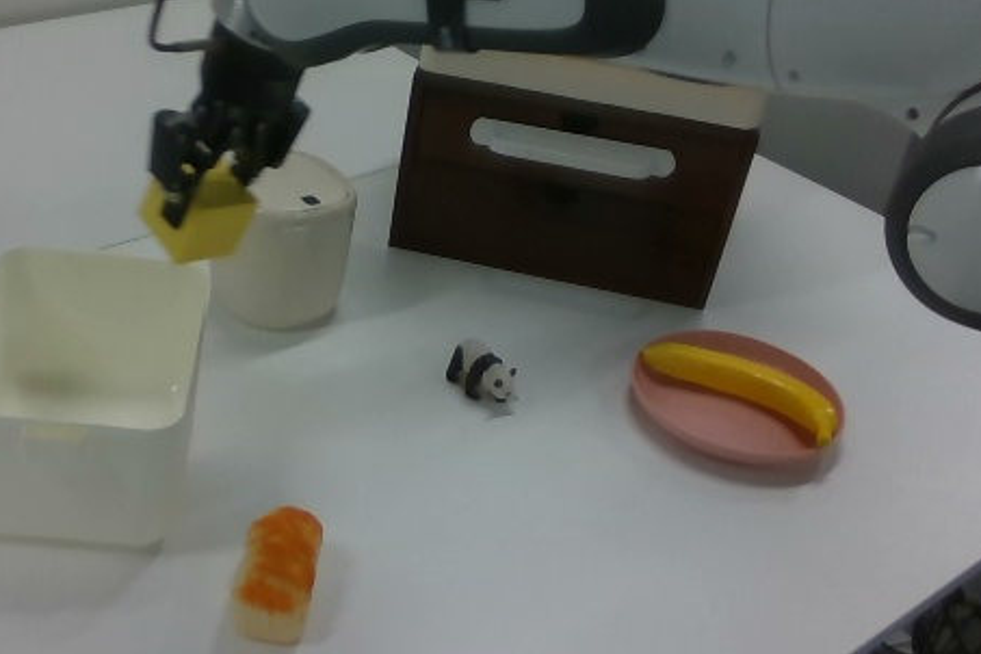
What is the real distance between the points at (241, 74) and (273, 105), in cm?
3.6
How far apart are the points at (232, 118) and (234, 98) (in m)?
0.03
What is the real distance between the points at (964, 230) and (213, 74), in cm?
52.7
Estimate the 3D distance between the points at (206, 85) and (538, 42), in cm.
31.9
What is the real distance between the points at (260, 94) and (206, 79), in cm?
4.3
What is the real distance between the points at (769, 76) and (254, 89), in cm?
37.8
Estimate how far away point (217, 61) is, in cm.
93.5
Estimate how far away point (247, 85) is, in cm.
93.3
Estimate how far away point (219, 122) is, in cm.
96.7
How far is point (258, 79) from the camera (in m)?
0.93
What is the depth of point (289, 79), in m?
0.94
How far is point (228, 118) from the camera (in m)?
0.97
